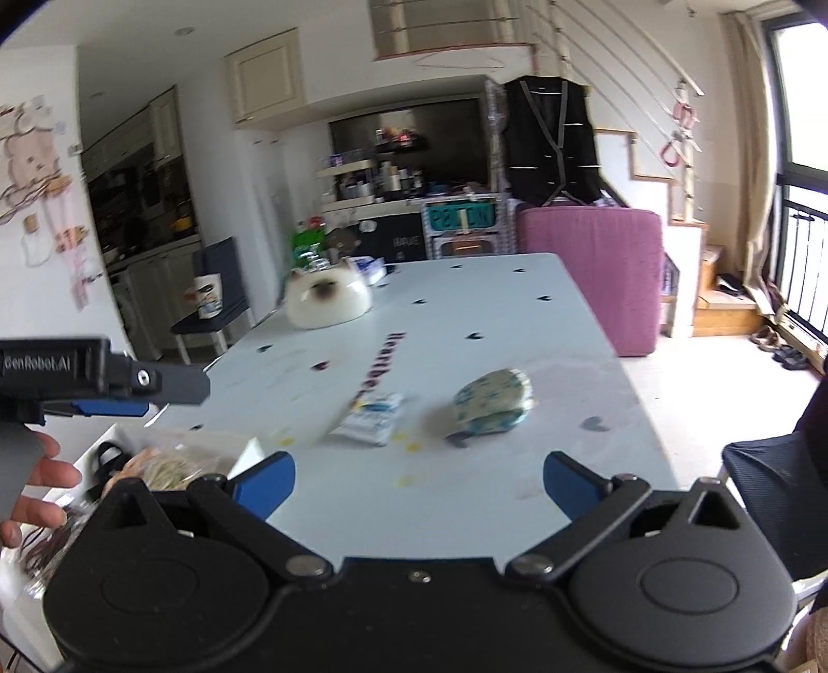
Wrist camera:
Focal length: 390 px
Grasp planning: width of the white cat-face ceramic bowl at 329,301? I'd put it at 11.2 centimetres.
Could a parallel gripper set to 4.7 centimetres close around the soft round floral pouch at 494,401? No.
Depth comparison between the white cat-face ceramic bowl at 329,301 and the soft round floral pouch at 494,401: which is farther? That's the white cat-face ceramic bowl.
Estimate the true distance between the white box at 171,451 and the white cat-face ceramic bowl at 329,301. Somewhere around 43.1 centimetres.
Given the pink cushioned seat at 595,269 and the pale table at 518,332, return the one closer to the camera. It looks like the pale table is nearer.
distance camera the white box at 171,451 Roughly 37.0 centimetres.
